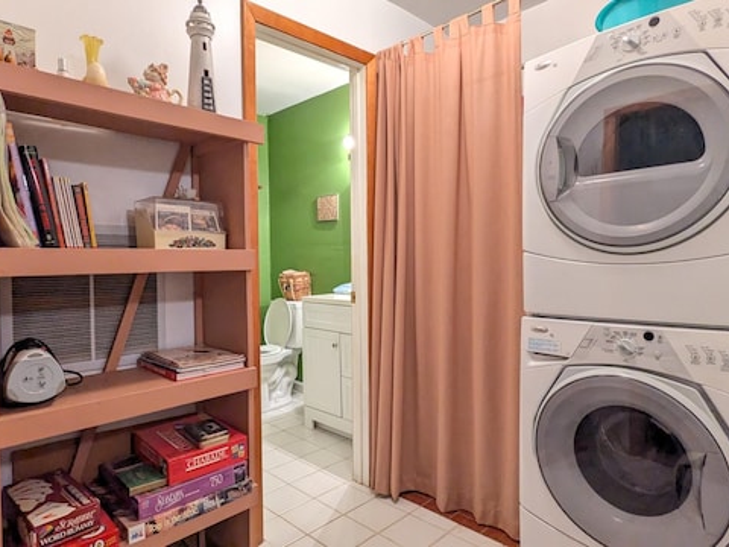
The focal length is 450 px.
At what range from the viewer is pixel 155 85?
140cm

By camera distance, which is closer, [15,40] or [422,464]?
[15,40]

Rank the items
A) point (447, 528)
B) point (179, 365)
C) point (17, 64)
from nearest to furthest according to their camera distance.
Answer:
point (17, 64)
point (179, 365)
point (447, 528)

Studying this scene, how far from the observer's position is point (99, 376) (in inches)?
56.8

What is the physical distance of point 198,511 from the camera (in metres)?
1.38

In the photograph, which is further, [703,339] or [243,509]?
[243,509]

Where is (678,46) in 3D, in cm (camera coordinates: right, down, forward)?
(78, -57, 114)

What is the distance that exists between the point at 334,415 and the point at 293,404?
0.80 m

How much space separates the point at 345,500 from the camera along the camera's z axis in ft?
6.97

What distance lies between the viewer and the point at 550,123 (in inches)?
54.0

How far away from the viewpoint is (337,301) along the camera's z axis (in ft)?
9.02

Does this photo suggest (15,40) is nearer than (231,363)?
Yes

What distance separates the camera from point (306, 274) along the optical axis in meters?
3.67

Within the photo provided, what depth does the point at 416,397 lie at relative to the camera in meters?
2.17

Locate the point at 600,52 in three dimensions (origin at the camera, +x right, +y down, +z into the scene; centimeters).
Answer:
(65, -61, 126)

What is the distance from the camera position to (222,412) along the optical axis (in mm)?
1632

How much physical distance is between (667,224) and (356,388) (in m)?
1.59

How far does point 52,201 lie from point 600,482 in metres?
1.69

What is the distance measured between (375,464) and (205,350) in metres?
1.07

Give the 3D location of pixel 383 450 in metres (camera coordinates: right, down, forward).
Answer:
(0.09, 0.85, 2.16)

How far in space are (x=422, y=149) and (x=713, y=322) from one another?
131 centimetres

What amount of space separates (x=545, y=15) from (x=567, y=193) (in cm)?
87

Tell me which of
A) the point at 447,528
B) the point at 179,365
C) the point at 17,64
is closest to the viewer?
the point at 17,64
